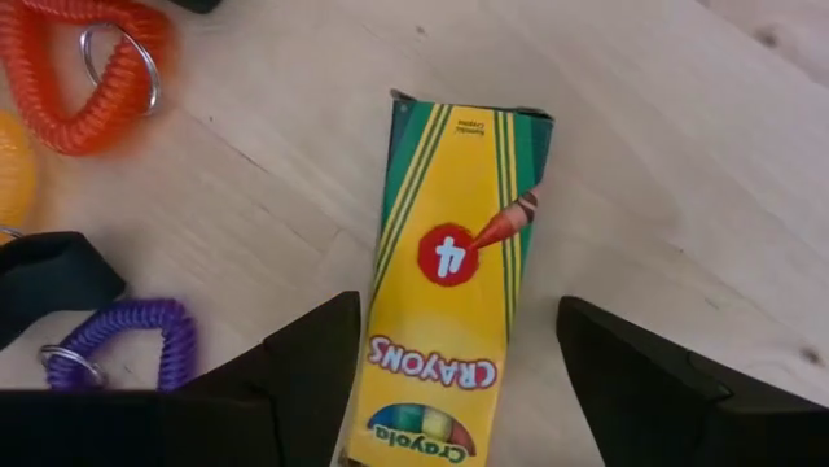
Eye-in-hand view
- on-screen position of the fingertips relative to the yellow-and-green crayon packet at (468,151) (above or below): below
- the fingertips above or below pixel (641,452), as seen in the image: above
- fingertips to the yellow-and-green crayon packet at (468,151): 4.1 cm
